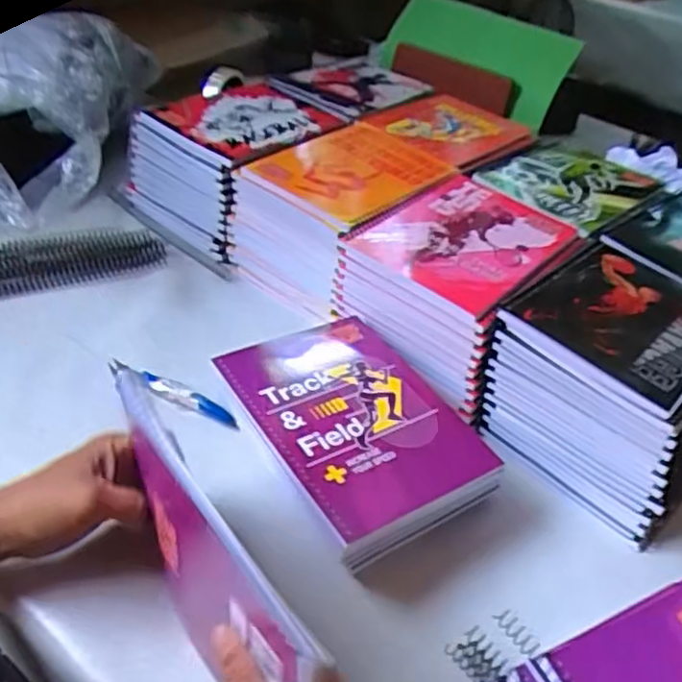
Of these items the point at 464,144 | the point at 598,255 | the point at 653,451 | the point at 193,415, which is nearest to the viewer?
the point at 653,451

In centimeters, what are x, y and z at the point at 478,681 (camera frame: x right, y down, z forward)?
(8.5, 21.1, 40.9)

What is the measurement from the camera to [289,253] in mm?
658

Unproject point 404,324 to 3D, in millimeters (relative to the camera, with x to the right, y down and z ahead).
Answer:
(56, -15, 580)

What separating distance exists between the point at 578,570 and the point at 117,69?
743mm

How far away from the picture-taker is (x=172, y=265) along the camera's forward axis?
2.359 ft

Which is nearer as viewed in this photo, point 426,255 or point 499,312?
point 499,312

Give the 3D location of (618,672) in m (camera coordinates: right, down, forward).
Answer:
(0.159, 0.190, 0.379)

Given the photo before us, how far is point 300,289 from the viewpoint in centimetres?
66.5

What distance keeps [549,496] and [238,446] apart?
0.260m

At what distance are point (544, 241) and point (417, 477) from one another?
0.941ft

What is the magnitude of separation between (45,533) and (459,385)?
1.111 ft

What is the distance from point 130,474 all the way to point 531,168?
0.572 meters

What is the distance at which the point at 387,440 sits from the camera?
1.613 ft

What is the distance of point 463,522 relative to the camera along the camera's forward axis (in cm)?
51.9

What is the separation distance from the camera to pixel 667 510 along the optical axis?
49.7 cm

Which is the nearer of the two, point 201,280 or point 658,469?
point 658,469

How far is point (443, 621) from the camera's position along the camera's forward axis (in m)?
0.438

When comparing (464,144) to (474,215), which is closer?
(474,215)

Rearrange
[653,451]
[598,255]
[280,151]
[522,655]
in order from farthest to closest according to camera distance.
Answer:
1. [280,151]
2. [598,255]
3. [653,451]
4. [522,655]

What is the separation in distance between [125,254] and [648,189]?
23.42 inches

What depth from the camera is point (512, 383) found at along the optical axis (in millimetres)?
545

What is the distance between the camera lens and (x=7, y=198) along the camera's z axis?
0.663 metres
